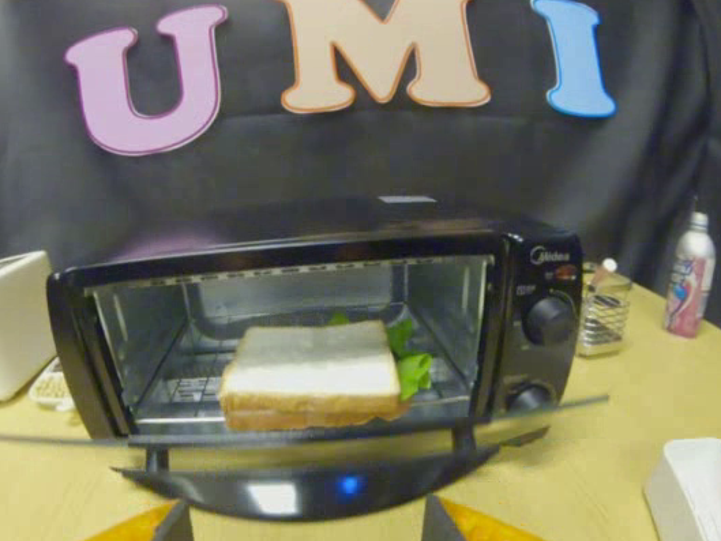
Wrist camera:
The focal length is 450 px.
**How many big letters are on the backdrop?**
There are three big letters on the backdrop.

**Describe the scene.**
A black Midea appliance sits on a pale yellow wooden table with its door open and a sandwich with green leaves inside. Behind it hangs a dark cloth with colourful cut-outs, and a wire mesh holder and a pink and white can-like bottle stand to the right. Parts of white objects show at the left and right edges.

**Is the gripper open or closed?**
It's open.

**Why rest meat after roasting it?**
To help it keep its juices.

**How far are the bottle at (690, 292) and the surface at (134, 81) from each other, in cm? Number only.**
94.5

